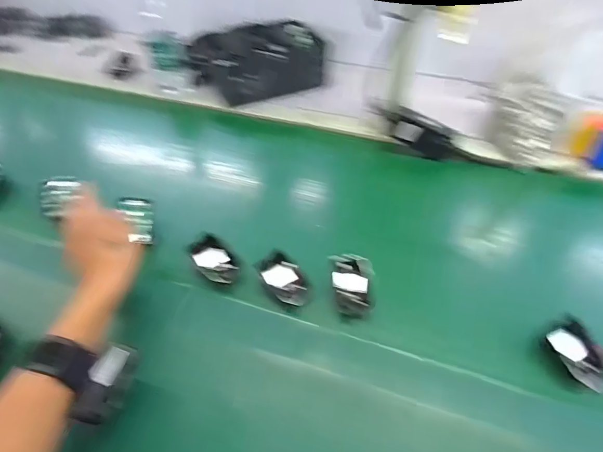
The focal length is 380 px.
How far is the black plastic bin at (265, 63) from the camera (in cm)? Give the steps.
Opposite edges: (195, 78), (326, 49)
True size ≈ 29.6 cm
Apparent size = √((326 − 195)² + (78 − 49)²) = 134 px
Depth = focal length × true size / apparent size = 380 × 29.6 / 134 = 83.9 cm
